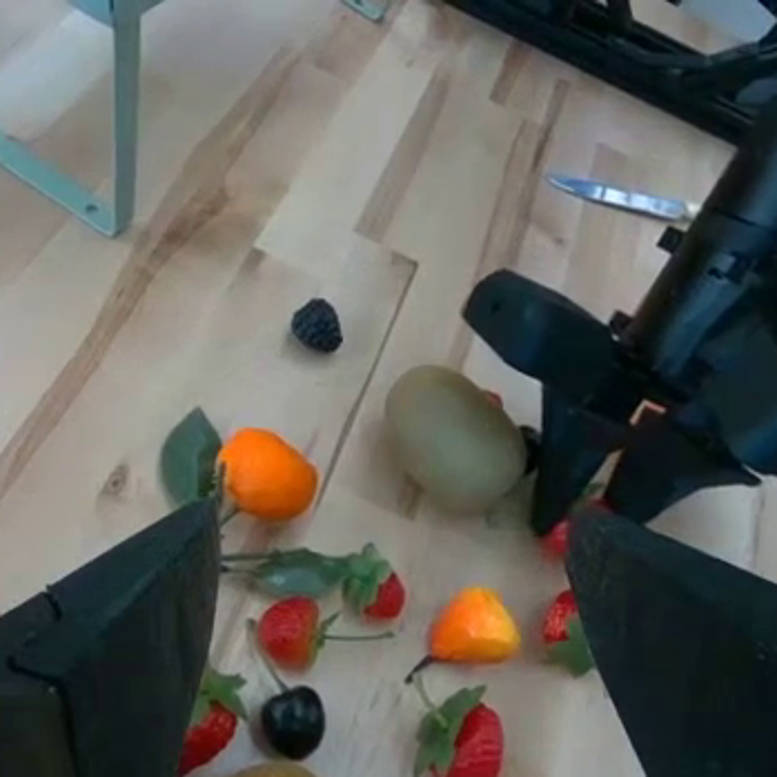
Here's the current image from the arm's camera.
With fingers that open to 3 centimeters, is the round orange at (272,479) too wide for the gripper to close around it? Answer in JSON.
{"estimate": true}

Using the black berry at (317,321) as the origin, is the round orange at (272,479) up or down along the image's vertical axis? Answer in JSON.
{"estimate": "down"}

